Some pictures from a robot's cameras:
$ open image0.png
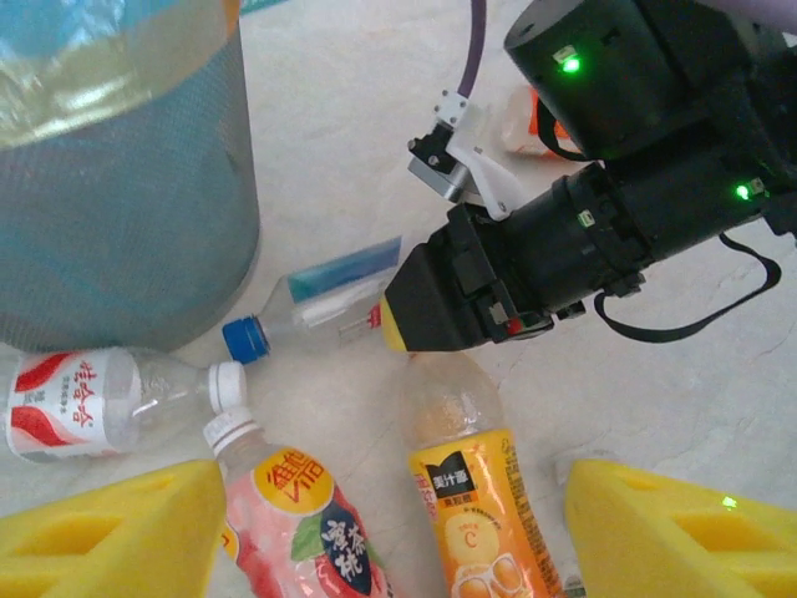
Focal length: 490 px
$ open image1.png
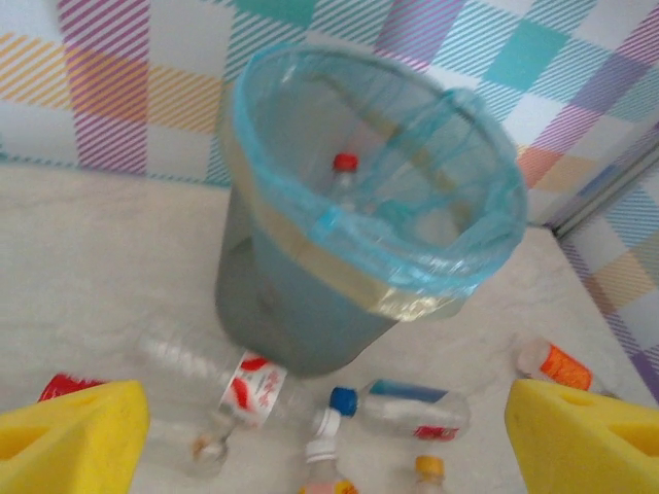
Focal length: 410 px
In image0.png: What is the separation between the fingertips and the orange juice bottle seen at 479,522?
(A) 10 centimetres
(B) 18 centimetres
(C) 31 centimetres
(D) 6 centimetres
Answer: (B)
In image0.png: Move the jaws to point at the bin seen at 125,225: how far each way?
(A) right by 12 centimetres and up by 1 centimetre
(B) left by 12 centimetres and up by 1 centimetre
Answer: (B)
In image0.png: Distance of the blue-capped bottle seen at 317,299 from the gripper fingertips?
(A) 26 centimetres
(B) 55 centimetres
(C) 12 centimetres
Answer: (A)
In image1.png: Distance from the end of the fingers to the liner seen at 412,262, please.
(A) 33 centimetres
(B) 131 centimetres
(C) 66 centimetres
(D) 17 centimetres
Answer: (D)
